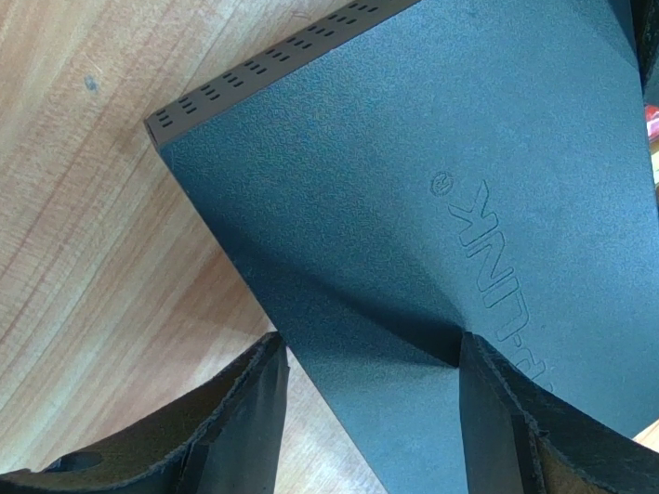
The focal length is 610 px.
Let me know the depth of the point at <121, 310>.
That's 5.5 inches.
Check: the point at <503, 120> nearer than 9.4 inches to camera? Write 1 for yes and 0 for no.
1
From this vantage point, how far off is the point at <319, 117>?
Looks like 4.4 inches.
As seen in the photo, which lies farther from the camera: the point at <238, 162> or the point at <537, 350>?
That would be the point at <537, 350>.
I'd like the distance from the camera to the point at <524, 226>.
It's roughly 5.4 inches from the lens.
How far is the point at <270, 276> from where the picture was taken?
4.8 inches or so.
